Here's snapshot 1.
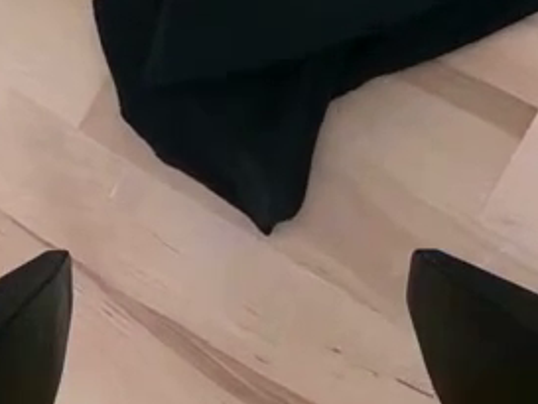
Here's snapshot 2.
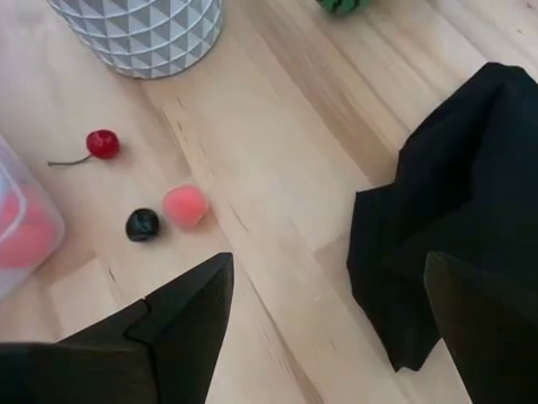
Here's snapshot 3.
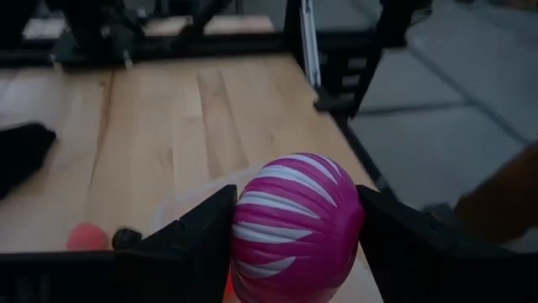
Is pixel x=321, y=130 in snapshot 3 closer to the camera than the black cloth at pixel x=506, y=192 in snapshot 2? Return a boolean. false
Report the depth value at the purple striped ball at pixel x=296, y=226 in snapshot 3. 8.2cm
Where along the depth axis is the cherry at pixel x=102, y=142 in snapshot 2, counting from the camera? 29.8cm
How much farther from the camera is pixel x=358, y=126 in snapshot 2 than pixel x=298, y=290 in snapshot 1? 4.0cm
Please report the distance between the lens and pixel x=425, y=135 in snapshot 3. 163.5cm
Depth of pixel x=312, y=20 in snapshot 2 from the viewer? 33.2cm
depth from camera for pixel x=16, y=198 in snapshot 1 26.4cm
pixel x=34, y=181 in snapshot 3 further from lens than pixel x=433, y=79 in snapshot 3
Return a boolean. false
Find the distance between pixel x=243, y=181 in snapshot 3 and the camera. 33.7cm
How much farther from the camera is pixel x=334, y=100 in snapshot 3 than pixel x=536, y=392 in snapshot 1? 37.6cm
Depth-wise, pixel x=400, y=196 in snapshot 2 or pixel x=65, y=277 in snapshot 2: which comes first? pixel x=400, y=196 in snapshot 2
